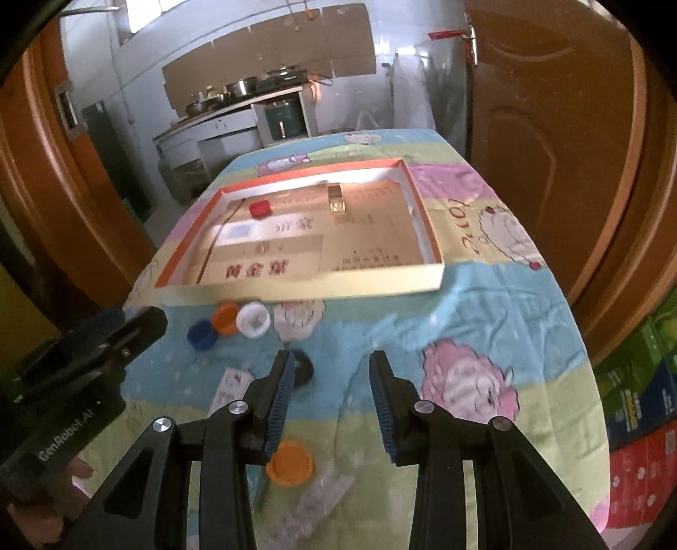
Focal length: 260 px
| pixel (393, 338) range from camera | 19.5 cm. |
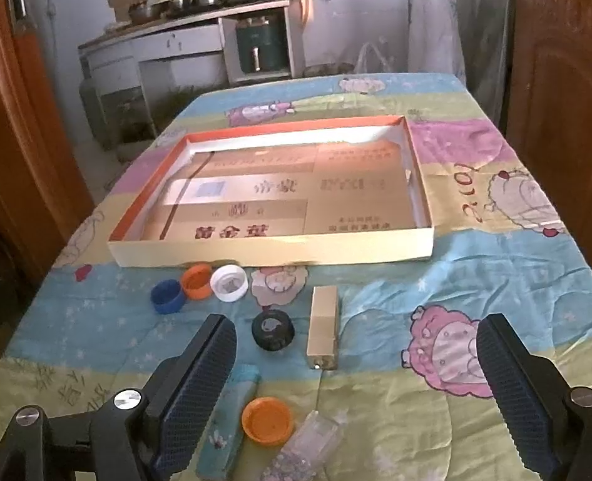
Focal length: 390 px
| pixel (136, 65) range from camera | 175.9 cm. |
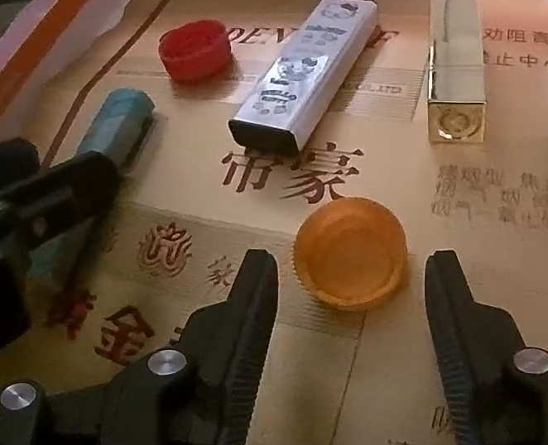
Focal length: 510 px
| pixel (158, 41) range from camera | 23.2 cm. |
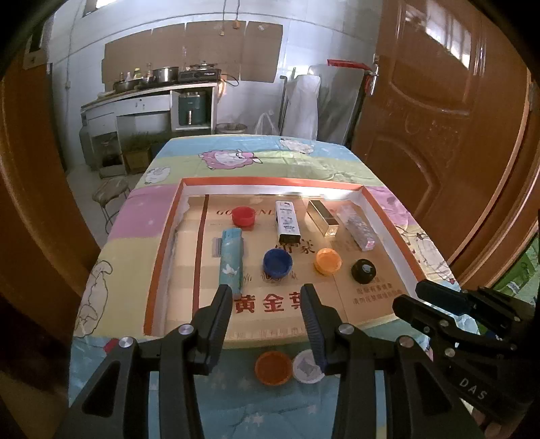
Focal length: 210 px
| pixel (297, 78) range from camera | 109.3 cm. |
